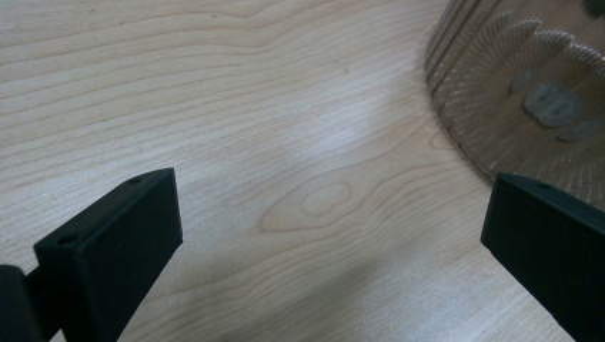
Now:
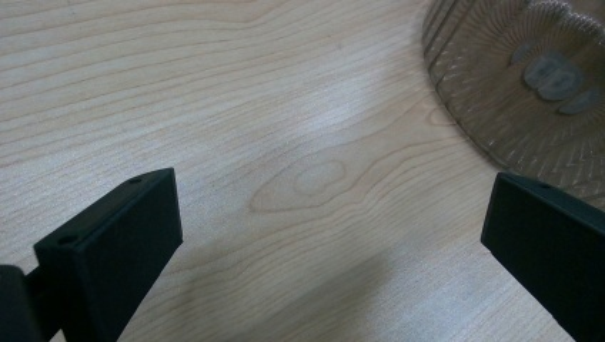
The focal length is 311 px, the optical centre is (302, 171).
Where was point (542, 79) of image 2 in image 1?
[543, 106]
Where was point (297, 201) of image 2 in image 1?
[304, 221]
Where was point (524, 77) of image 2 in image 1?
[524, 104]
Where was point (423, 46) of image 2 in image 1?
[426, 71]
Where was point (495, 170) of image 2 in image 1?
hidden
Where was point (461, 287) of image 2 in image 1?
[463, 308]
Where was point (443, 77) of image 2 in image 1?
[445, 102]
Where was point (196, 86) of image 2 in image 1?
[209, 108]
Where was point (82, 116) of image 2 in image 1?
[101, 136]
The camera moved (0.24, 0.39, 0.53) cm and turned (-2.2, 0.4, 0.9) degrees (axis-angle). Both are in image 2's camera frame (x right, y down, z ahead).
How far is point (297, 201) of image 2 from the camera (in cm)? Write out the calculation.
In image 1: (304, 221)
Lens distortion: small
With the camera's turn undone = (304, 221) rotated by (2.2, -0.4, -0.9) degrees = (303, 209)
Parallax in y = 209 - 201 = 8 px, too small to triangulate
Depth: about 12.5 cm
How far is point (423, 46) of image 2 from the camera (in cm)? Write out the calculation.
In image 1: (426, 71)
Lens distortion: small
With the camera's turn undone = (426, 71) rotated by (2.2, -0.4, -0.9) degrees = (423, 56)
Parallax in y = 56 - 46 = 10 px
Pixels from centre = 56 - 171 = -115 px
Depth = (focal length * move down - pixels from centre * move ahead) / parallax = (311 * 0.39 - (-115) * 0.53) / 10 = (121.29 - (-60.95)) / 10 = 182.24 / 10 = 18.2 cm
